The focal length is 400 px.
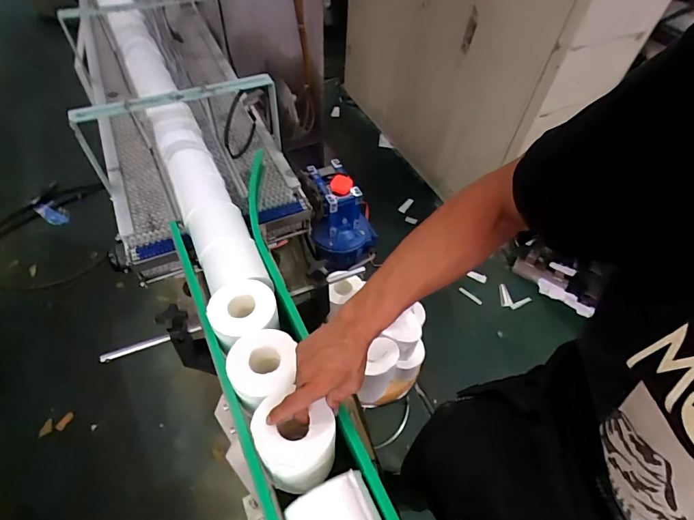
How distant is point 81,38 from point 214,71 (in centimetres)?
34.6

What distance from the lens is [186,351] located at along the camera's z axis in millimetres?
651

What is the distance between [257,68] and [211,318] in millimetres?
1196

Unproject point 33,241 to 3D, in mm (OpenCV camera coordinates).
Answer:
(-1284, -77, 1631)

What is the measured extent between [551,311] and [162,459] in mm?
1520

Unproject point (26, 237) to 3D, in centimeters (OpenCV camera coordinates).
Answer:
(-130.5, -9.1, 162.6)

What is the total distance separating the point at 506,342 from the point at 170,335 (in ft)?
4.274

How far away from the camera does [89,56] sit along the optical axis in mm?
1111

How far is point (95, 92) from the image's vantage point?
1180 mm

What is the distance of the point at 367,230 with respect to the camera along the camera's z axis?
104.0 centimetres

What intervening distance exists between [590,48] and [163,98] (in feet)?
3.981

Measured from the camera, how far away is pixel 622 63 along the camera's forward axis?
4.379 feet

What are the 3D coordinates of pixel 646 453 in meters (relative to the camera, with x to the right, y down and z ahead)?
(0.172, 0.111, 0.229)

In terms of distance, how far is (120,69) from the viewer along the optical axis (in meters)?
1.158

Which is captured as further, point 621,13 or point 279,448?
point 621,13

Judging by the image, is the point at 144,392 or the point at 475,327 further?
the point at 475,327

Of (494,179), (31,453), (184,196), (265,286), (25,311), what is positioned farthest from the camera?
(25,311)

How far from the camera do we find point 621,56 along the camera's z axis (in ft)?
4.295

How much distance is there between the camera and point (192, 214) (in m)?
0.765

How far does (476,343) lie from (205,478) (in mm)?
1050

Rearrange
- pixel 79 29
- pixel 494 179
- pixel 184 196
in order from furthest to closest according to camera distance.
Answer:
pixel 79 29
pixel 184 196
pixel 494 179

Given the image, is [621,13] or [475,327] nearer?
[621,13]

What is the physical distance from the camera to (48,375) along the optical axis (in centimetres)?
138.2
